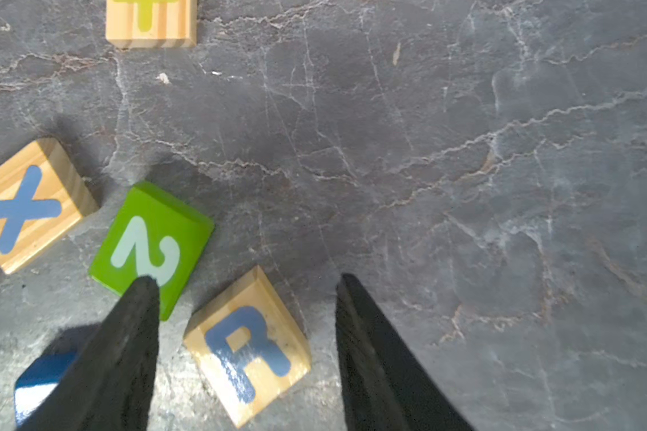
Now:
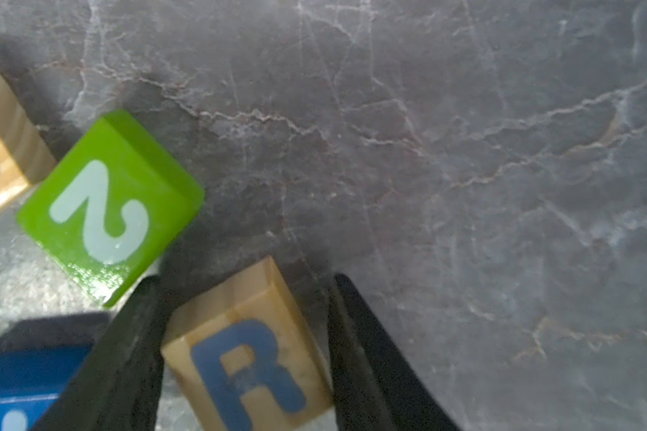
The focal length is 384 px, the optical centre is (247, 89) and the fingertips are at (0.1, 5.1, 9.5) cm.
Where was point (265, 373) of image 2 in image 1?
[259, 347]
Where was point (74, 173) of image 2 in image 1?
[123, 229]
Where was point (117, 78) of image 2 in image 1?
[140, 141]
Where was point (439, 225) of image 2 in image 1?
[374, 237]
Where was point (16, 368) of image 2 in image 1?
[65, 363]
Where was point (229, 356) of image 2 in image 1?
[232, 337]
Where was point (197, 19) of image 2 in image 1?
[195, 97]
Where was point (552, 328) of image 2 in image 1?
[465, 314]
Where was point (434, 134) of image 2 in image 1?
[364, 170]
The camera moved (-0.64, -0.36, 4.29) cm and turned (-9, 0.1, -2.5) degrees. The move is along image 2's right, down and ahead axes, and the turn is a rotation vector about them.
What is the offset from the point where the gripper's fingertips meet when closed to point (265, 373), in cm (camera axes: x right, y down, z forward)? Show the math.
Match in image 1: (259, 347)
Lens distortion: small
Without the rotation = (259, 347) rotated by (9, -0.1, 2.5) degrees = (248, 267)
Shift in y = 267 − 373 = -106 px
Pixels from centre = 267 − 89 = 178 px
Depth = (focal length × move down − pixels from centre × move ahead) / shift = (384 × (-0.36) − 178 × 4.29) / (-106) = (-138.24 − 763.62) / (-106) = -901.86 / (-106) = 8.5 cm
Right of the camera ≈ 0.4 cm
Down from the camera ≈ 5.9 cm
From the fingertips = (right, down, depth) − fingertips = (0.4, 5.9, 8.5) − (0.1, 5.1, 9.5) = (0.3, 0.8, -1.0) cm
Between the fingers? yes
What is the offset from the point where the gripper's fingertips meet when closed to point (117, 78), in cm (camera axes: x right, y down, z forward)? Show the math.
Match in image 1: (140, 141)
Lens distortion: small
Without the rotation = (140, 141) rotated by (9, -0.1, 2.5) degrees = (139, 76)
Shift in x = 139 − 117 = 22 px
Pixels from centre = 139 − 247 = -108 px
Depth = (focal length × move right − pixels from centre × move ahead) / shift = (384 × (-0.64) − (-108) × 4.29) / 22 = (-245.76 − (-463.32)) / 22 = 217.56 / 22 = 9.9 cm
Right of the camera = (x − centre x) × depth / focal length = (117 − 247) × 9.9 / 384 = -3.4 cm
Down from the camera = (y − centre y) × depth / focal length = (78 − 89) × 9.9 / 384 = -0.3 cm
From the fingertips = (right, down, depth) − fingertips = (-3.4, -0.3, 9.9) − (0.1, 5.1, 9.5) = (-3.5, -5.4, 0.4) cm
Between the fingers? no
